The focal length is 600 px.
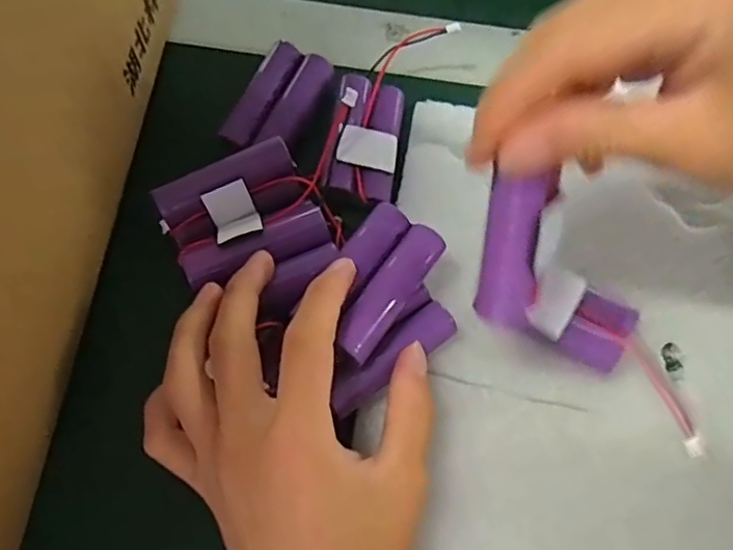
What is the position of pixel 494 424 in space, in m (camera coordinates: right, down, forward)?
(0.056, 0.065, 0.263)

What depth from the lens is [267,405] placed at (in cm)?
22.5

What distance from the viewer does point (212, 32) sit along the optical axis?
347mm

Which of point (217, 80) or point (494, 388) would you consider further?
point (217, 80)

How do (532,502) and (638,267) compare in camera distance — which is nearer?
(532,502)

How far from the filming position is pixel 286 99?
0.31 meters

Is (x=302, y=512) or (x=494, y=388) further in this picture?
(x=494, y=388)

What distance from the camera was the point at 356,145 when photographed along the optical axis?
296 millimetres

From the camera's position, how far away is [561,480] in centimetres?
25.8

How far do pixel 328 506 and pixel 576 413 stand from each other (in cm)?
12.3

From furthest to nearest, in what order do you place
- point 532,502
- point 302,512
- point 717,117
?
point 532,502, point 302,512, point 717,117

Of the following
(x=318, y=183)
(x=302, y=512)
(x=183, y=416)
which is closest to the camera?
(x=302, y=512)

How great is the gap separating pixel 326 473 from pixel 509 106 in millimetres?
135

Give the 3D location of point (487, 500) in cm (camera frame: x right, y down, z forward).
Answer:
(5.1, 9.5, 25.3)

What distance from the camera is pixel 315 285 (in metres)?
0.23

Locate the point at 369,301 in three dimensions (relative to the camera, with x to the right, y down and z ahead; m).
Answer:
(0.001, 0.011, 0.247)

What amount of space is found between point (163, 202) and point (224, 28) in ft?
0.43

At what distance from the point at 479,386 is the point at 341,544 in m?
0.09

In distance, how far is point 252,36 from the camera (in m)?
0.35

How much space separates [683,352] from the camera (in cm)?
28.0

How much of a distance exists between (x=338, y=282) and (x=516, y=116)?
3.75 inches

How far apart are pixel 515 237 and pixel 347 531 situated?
0.390ft

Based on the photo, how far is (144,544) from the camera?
350 millimetres
